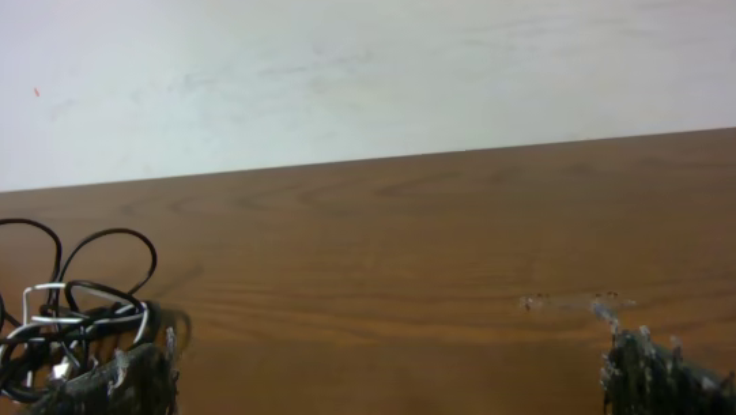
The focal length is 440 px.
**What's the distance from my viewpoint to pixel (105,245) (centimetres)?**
54.3 centimetres.

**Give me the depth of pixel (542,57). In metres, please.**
0.533 metres.

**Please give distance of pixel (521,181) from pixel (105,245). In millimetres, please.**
506 millimetres.

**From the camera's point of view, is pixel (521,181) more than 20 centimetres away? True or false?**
True.

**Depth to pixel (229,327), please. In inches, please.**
14.7 inches.

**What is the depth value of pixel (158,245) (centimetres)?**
52.0 centimetres.

